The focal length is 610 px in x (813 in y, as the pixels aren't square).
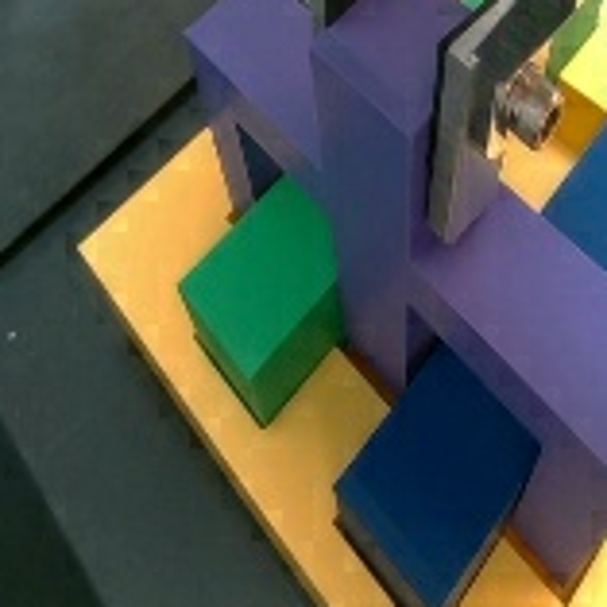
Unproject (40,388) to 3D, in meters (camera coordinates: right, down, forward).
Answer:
(-0.119, 0.029, 0.289)

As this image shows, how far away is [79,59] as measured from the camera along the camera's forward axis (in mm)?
321

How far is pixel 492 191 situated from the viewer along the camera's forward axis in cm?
13.7

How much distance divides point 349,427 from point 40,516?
136 mm

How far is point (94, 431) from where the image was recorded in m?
0.276

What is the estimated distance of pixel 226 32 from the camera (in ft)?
0.603

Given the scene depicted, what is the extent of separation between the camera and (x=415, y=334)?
0.580 ft

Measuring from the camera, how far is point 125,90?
1.089 ft

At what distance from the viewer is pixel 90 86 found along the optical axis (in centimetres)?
32.5

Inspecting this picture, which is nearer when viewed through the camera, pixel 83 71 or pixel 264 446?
pixel 264 446

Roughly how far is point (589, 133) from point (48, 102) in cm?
26.4

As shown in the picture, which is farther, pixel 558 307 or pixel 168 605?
pixel 168 605

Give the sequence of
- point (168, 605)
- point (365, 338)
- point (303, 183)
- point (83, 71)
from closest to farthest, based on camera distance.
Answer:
point (303, 183) → point (365, 338) → point (168, 605) → point (83, 71)

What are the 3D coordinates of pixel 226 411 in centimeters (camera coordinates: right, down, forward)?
(-2.6, 2.7, 21.1)

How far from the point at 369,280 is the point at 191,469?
12.5 centimetres

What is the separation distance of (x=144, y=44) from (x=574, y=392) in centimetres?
27.9

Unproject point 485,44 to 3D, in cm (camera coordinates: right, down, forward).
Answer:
(3.3, -3.5, 10.5)

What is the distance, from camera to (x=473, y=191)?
129mm

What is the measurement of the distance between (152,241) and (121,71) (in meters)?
0.120

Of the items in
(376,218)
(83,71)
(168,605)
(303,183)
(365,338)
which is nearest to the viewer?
(376,218)

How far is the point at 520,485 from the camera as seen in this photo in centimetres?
15.9

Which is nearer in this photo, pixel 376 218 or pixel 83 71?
pixel 376 218
